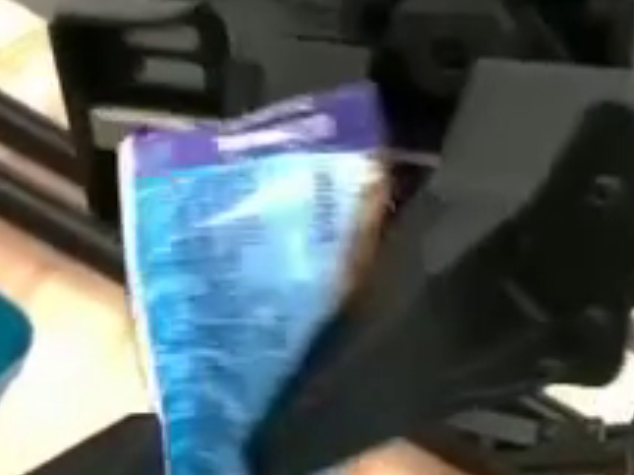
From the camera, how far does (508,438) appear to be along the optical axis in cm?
50.7

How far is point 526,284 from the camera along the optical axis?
0.147 meters

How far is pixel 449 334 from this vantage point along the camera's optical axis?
134mm

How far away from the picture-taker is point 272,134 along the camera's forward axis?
120mm

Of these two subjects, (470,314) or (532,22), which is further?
(532,22)

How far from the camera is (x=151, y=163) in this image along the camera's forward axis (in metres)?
0.118

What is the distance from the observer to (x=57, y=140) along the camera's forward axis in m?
0.547

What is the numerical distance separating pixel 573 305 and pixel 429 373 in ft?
0.120

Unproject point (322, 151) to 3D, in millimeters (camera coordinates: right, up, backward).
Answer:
(1, 10, -119)

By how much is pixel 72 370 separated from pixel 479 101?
0.345m

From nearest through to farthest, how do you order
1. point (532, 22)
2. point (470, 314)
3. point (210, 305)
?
point (210, 305) < point (470, 314) < point (532, 22)

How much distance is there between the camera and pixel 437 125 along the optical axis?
0.178 metres

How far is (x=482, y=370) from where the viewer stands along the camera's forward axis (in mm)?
143

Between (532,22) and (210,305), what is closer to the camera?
(210,305)

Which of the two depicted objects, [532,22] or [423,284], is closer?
[423,284]

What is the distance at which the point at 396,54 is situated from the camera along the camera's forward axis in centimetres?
18.0

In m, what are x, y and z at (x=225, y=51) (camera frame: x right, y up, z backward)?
(-0.019, 0.038, -0.199)

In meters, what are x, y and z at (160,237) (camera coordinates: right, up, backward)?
(-0.019, 0.000, -0.115)

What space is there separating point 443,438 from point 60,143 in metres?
0.271

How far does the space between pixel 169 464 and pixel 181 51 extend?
0.358 feet

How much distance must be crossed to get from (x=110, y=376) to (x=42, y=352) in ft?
0.112

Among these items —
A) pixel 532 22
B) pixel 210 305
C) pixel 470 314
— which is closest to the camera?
pixel 210 305
